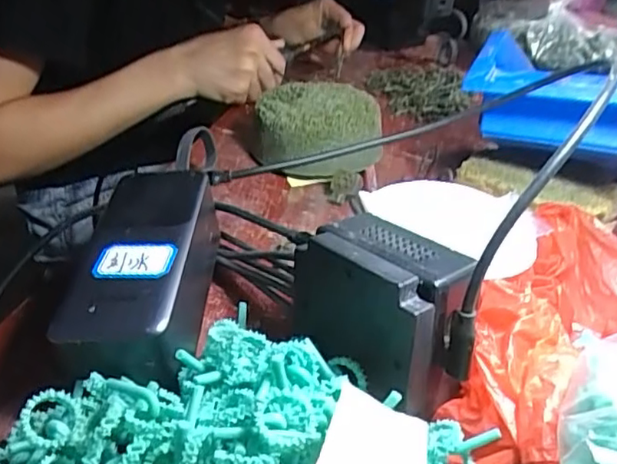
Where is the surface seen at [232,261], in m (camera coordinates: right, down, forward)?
(-0.046, 0.018, 0.365)

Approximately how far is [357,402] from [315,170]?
272 mm

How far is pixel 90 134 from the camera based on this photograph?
0.546m

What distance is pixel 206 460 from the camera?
0.219 m

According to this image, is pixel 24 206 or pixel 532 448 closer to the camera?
pixel 532 448

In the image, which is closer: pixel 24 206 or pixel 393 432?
pixel 393 432

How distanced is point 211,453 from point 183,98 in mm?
413

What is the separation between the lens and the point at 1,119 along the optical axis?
1.605 ft

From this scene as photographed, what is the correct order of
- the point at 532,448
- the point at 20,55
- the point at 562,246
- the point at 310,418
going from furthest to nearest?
the point at 20,55, the point at 562,246, the point at 532,448, the point at 310,418

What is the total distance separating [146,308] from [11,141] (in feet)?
1.007

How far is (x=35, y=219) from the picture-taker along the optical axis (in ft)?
2.204

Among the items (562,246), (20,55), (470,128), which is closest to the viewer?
(562,246)

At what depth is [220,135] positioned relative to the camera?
1.799 ft

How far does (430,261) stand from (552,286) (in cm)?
10.9

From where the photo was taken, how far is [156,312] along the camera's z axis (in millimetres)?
263

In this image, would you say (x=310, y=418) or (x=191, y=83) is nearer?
(x=310, y=418)

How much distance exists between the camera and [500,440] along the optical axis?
25.9cm

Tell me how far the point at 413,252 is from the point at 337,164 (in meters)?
0.218

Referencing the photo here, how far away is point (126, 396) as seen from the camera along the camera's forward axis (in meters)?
0.236

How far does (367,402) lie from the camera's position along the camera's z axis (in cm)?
23.2

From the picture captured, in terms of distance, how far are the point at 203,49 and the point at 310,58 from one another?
16.2 centimetres

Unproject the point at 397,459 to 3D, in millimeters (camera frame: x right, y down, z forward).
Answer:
(35, 90, 238)

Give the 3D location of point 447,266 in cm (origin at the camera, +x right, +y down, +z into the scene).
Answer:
(6.2, 1.5, 26.9)
